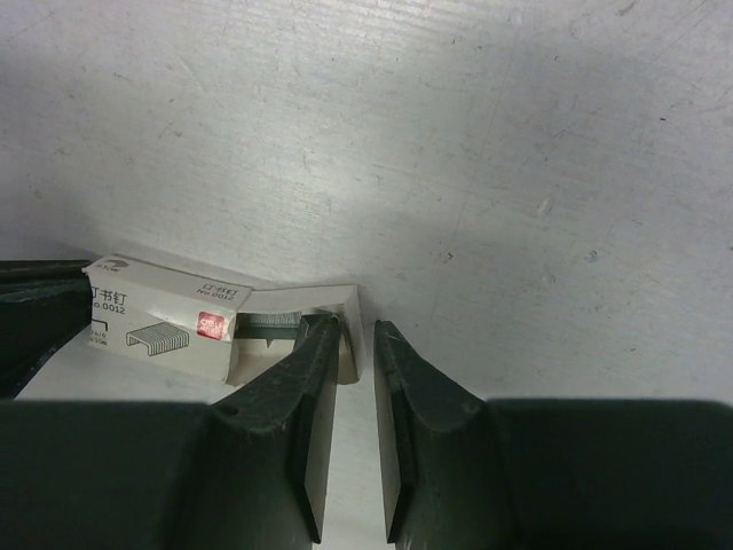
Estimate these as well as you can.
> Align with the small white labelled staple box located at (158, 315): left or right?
left
